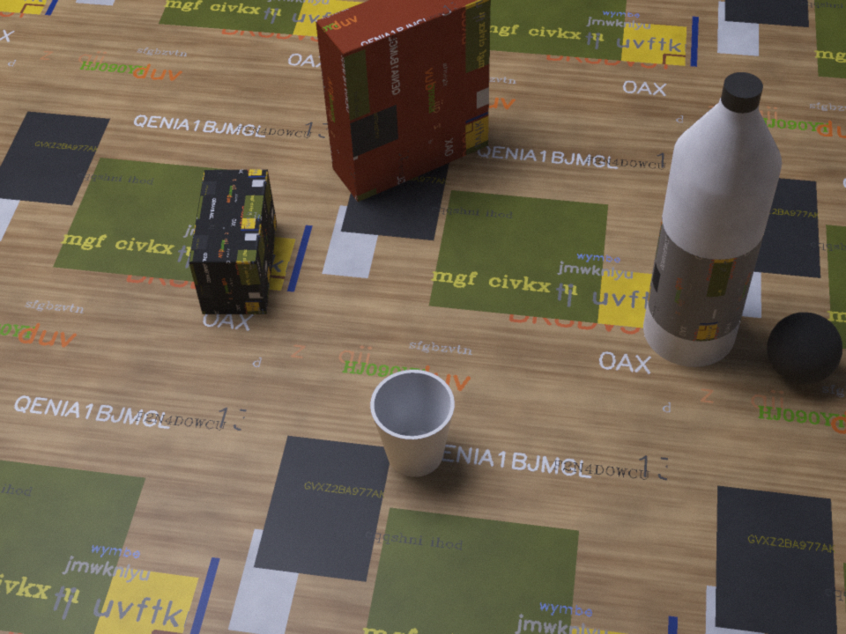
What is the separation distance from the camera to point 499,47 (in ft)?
4.952

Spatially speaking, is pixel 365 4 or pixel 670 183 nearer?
pixel 670 183

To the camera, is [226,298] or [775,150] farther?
[226,298]

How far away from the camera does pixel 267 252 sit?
4.195 feet

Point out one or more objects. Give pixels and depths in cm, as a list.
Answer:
- box [233, 242]: 122.3 cm
- bottle [712, 227]: 106.7 cm

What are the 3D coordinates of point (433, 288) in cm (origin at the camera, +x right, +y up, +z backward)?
(1.0, 2.9, -128.5)

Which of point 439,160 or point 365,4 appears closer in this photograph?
point 365,4

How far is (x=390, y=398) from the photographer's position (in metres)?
1.137

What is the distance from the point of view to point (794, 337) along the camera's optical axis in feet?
3.802

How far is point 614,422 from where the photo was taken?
3.875ft

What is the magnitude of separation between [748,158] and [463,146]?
42.6cm

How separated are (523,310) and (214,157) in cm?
39.4

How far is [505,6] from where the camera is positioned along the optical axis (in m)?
1.555

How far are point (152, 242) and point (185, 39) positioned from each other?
12.71 inches

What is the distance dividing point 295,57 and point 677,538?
73.4cm

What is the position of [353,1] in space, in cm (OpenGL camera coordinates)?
(-8.4, 38.4, -156.9)

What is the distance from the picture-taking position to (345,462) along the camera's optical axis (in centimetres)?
116.2

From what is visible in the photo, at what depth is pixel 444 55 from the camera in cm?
127.3
